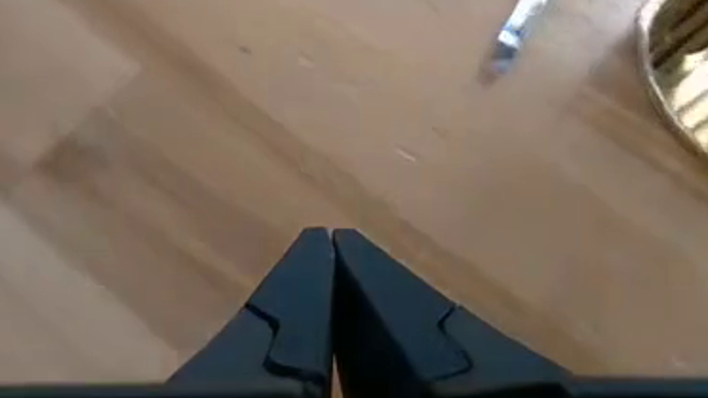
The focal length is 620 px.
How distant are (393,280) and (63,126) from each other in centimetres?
9.1

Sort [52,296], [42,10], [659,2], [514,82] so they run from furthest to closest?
1. [659,2]
2. [514,82]
3. [42,10]
4. [52,296]

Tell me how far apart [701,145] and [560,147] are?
0.123ft

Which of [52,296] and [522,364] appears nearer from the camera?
[522,364]

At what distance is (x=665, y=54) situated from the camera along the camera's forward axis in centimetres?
17.8

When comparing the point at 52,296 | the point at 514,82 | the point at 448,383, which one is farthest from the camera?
the point at 514,82

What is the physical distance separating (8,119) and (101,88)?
0.87 inches

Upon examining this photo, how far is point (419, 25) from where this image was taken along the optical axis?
0.171 metres

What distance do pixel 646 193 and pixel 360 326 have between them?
11.2 cm

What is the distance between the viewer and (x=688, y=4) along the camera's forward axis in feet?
0.573

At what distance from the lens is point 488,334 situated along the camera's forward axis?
2.84 inches

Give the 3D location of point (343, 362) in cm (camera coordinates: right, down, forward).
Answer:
(-0.2, 2.4, 9.3)

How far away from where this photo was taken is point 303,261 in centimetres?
9.0

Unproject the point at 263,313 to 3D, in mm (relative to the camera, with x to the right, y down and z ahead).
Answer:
(-11, 13, 73)

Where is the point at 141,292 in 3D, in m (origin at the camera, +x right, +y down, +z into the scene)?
(-0.044, 0.019, 0.125)

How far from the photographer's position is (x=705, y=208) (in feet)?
0.554

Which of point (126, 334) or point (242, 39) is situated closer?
point (126, 334)

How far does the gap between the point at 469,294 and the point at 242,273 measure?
0.051 meters

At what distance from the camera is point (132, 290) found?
0.125 metres

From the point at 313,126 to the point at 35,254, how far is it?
6.9cm

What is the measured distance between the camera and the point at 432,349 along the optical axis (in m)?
0.068

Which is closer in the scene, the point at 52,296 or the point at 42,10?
the point at 52,296

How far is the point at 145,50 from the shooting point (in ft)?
0.484
